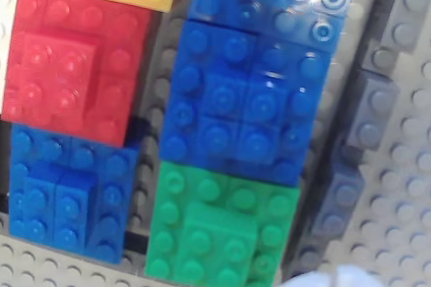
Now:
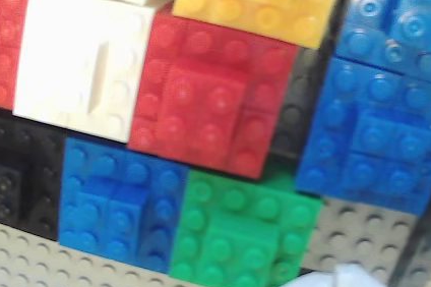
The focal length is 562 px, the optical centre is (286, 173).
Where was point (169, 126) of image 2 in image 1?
[27, 93]
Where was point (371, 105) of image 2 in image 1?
[225, 67]
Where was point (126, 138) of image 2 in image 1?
[0, 109]
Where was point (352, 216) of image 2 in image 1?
hidden
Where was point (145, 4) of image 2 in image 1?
out of view
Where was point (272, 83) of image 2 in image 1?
[127, 49]
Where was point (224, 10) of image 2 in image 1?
out of view
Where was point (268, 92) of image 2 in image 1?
[122, 57]
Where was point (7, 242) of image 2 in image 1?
out of view
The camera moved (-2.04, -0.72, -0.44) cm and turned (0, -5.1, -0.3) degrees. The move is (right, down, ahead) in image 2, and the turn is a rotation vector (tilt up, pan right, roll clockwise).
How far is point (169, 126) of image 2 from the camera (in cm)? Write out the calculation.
Same point in image 1: (27, 93)
Lens distortion: too large to triangulate
Depth: about 10.8 cm
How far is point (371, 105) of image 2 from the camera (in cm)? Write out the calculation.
Same point in image 1: (225, 67)
Lens distortion: small
Corrected for the turn = (225, 67) rotated by (0, 5.1, 0.3) degrees = (276, 67)
Disparity in x = 276 - 371 = -95 px
Pixels from centre = 276 - 286 = -10 px
Depth = (focal length * move right - pixels from centre * move ahead) / disparity = (562 * (-2.04) - (-10) * (-0.44)) / (-95) = (-1146.48 - 4.4) / (-95) = -1150.88 / (-95) = 12.1 cm
